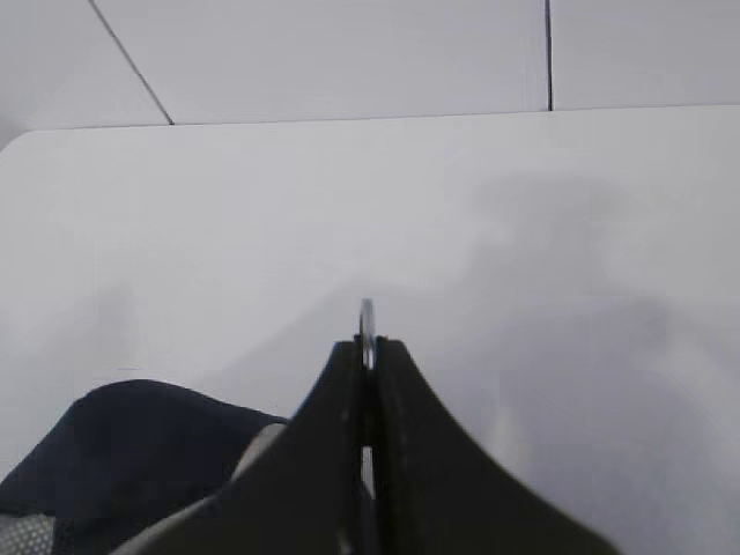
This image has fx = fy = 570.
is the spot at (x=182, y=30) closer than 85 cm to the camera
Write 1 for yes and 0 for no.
1

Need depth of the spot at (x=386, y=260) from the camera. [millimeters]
431 mm

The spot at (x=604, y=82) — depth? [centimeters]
45.6 cm

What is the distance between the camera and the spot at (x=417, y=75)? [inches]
19.8 in

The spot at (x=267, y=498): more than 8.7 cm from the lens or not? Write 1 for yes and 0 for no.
0

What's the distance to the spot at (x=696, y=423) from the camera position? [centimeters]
29.5 cm

